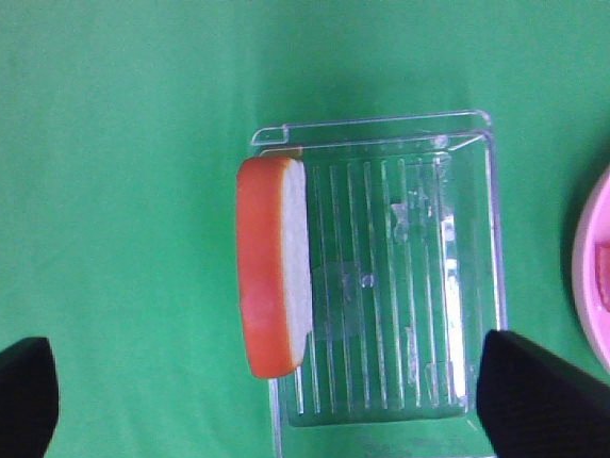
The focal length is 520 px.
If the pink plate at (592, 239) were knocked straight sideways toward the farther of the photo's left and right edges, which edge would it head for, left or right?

left

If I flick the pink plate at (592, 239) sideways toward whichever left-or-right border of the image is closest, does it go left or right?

right

